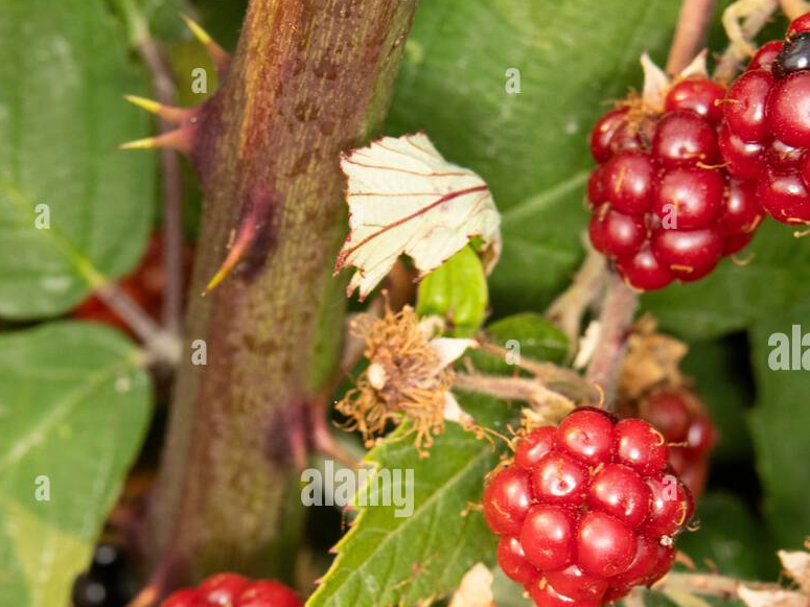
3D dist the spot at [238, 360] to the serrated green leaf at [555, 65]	4.2 cm
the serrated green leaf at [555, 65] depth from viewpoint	19.8 cm
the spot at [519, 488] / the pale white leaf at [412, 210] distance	2.5 cm
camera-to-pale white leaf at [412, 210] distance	17.4 cm
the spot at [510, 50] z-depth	19.8 cm
